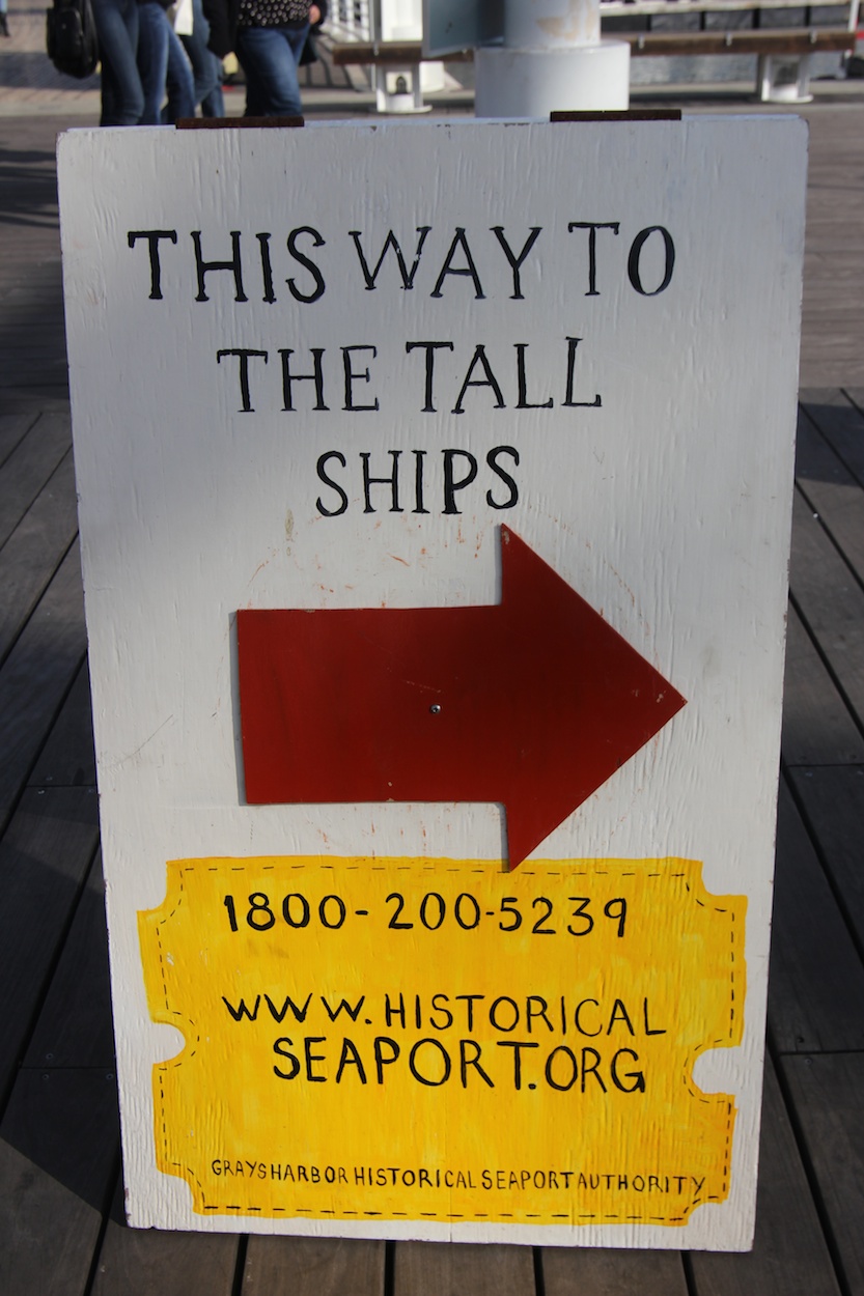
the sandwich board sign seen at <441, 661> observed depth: 1.79 metres.
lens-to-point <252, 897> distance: 1.87 metres.
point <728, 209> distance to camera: 1.67 metres.
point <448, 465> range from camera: 1.74 metres.
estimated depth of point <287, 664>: 1.79 metres.
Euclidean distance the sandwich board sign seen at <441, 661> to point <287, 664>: 0.13 metres.
